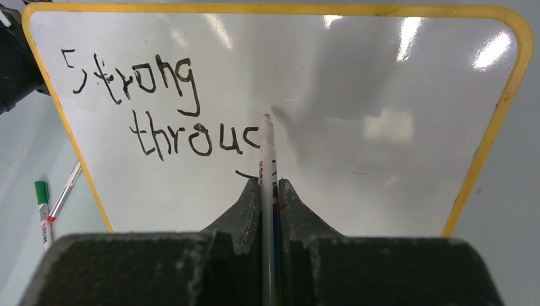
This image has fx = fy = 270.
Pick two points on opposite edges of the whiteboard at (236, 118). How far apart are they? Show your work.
True size ≈ 34.3 cm
Endpoints: (61, 117), (501, 121)
Size in the image = √((501 − 61)² + (121 − 117)²) = 440 px
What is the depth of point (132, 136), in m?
0.242
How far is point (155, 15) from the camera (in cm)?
18.3
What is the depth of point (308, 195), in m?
0.217
